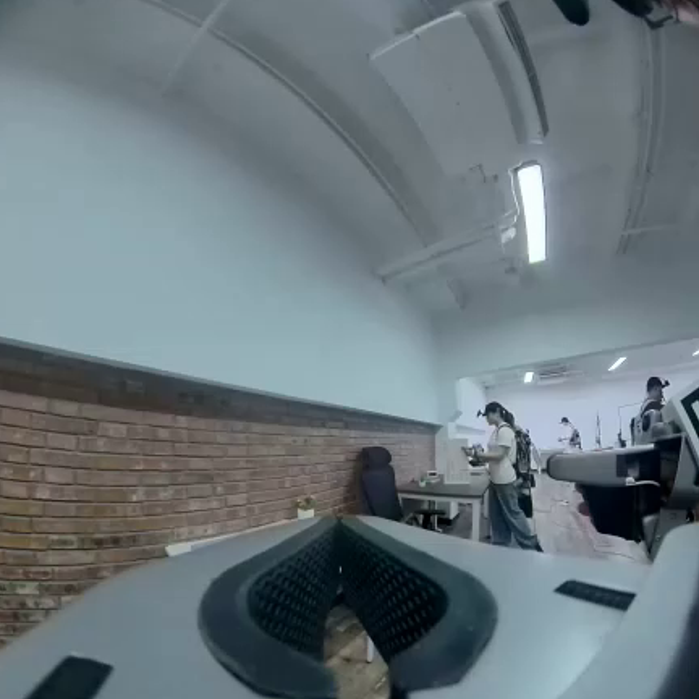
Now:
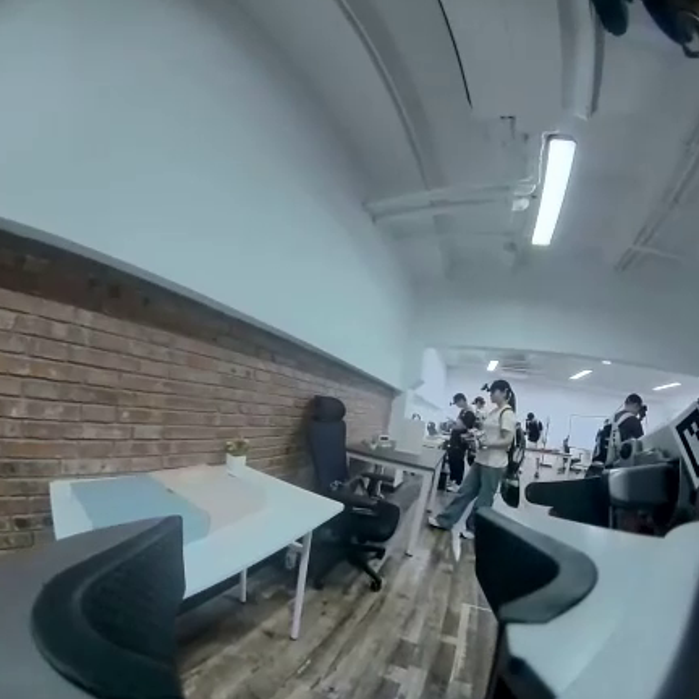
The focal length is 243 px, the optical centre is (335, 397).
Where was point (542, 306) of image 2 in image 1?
[557, 314]
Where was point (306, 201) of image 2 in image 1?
[326, 290]
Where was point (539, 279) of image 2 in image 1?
[547, 289]
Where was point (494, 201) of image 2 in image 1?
[484, 239]
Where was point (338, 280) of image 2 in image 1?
[365, 347]
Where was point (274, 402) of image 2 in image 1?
[329, 460]
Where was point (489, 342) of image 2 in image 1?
[511, 362]
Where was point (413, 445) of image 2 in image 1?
[461, 476]
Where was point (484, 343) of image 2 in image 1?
[507, 364]
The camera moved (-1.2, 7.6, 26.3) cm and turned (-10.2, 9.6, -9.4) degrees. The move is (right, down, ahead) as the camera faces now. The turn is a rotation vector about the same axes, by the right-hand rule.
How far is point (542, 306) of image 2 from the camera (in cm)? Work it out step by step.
In image 1: (557, 314)
Lens distortion: too large to triangulate
Depth by eye: about 245.7 cm
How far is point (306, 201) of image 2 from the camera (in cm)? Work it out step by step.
In image 1: (326, 290)
Lens distortion: too large to triangulate
Depth by eye: about 114.1 cm
